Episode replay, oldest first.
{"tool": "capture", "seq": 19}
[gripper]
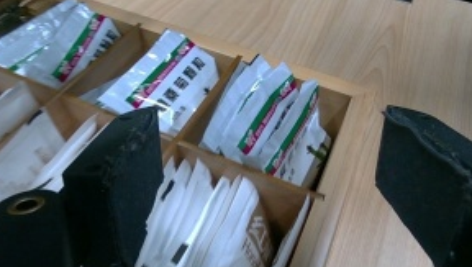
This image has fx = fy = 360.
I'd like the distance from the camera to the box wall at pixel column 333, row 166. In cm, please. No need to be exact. About 16 cm.
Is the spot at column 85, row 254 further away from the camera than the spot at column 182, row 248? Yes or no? No.
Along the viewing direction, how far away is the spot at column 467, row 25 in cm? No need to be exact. About 38 cm.
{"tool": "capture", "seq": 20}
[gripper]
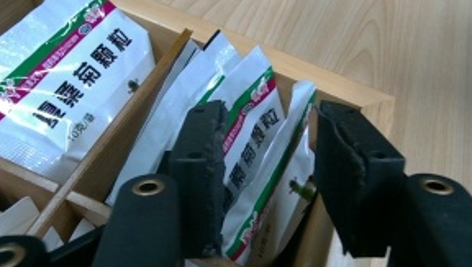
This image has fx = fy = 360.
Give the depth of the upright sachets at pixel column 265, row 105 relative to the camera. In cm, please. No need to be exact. About 12 cm.
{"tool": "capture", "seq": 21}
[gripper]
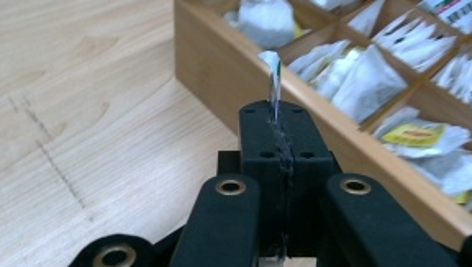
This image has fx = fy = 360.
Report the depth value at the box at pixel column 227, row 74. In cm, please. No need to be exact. About 24 cm.
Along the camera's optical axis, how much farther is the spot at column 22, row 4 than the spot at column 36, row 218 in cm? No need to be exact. About 12 cm.
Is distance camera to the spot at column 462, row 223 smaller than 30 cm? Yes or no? Yes.
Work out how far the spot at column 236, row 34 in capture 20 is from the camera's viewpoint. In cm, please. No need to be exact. About 13 cm.
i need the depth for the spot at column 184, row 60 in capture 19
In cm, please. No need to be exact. About 20 cm.
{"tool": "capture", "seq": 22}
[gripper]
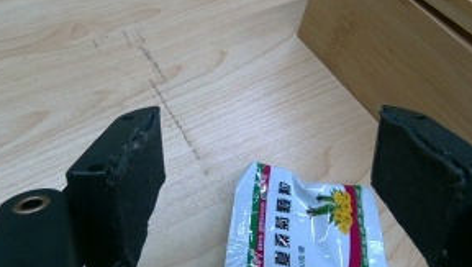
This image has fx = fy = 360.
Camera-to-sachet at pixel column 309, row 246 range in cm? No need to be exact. About 16 cm.
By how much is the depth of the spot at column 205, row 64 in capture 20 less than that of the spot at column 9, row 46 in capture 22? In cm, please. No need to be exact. 11 cm.
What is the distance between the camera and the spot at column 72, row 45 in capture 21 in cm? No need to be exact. About 31 cm.
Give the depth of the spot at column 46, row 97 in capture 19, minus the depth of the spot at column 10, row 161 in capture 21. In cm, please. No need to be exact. -4 cm.
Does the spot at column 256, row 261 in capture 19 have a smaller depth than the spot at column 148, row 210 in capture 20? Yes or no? No.
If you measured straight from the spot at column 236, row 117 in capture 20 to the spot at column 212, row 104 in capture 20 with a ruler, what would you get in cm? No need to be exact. About 2 cm.
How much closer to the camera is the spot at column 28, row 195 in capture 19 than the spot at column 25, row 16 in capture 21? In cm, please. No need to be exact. 25 cm.
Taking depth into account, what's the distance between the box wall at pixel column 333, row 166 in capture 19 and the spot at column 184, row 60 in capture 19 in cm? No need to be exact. About 10 cm.
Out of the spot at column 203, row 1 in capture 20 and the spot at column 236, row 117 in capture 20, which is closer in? The spot at column 236, row 117 in capture 20.
